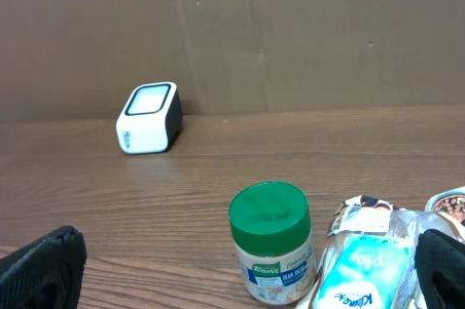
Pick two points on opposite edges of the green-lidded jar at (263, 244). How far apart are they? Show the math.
True span ≈ 5.7 cm
Endpoints: (237, 248), (310, 238)
Apparent span = sqrt((310 - 237)^2 + (248 - 238)^2) = 74 px
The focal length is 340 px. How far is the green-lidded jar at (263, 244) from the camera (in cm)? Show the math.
Depth = focal length * true span / apparent span = 340 * 5.7 / 74 = 26.2 cm
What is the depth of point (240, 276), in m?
0.31
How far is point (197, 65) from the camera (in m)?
0.66
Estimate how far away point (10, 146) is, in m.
0.72
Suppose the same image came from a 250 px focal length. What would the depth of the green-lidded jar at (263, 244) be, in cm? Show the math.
Depth = focal length * true span / apparent span = 250 * 5.7 / 74 = 19.3 cm
